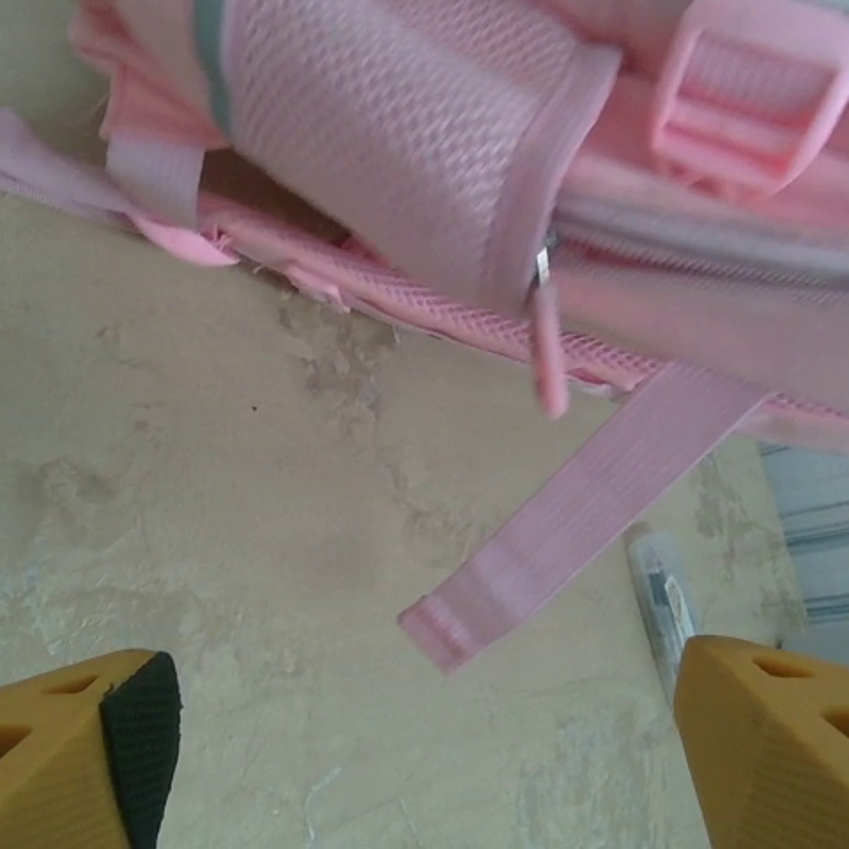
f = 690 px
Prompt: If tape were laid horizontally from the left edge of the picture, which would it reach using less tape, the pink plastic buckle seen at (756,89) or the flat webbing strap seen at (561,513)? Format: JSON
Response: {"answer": "the flat webbing strap"}

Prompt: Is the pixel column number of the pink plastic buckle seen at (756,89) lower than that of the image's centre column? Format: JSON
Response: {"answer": "no"}

